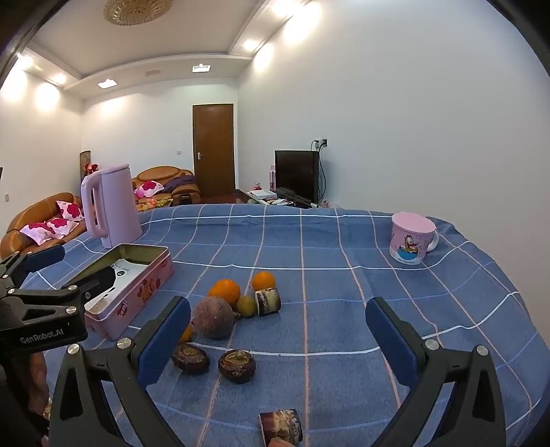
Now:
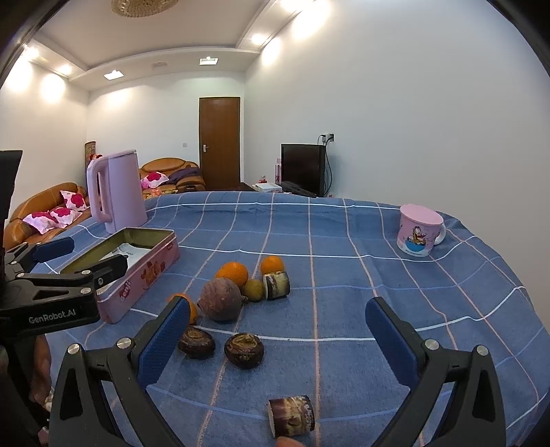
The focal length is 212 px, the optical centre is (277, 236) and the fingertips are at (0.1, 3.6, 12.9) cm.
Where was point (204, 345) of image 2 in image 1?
[198, 362]
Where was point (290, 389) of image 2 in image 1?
[281, 402]
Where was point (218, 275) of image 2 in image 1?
[210, 293]
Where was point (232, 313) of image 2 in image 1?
[225, 330]
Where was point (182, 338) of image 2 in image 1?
[178, 355]
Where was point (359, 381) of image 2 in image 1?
[347, 394]
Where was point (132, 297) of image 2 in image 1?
[130, 314]
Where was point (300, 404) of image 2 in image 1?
[288, 418]
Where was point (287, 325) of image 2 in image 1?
[278, 341]
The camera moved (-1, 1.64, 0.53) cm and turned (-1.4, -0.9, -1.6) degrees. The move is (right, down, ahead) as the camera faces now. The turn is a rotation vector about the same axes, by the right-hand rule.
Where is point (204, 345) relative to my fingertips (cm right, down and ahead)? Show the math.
In image 1: (198, 362)
Lens distortion: too large to triangulate
Depth ≈ 17.2 cm
Right of the camera ≈ -6.9 cm
Down from the camera ≈ 10.2 cm
Offset = (right, down, depth) - fingertips = (-6.9, 10.2, 17.2) - (0.1, 3.6, 12.9) = (-7.0, 6.6, 4.3) cm
Between the fingers? no
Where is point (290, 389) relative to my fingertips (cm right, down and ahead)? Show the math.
In image 1: (281, 402)
Lens distortion: too large to triangulate
Depth ≈ 15.1 cm
Right of the camera ≈ 1.2 cm
Down from the camera ≈ 13.5 cm
Offset = (right, down, depth) - fingertips = (1.2, 13.5, 15.1) - (0.1, 3.6, 12.9) = (1.1, 9.9, 2.2) cm
Between the fingers? no
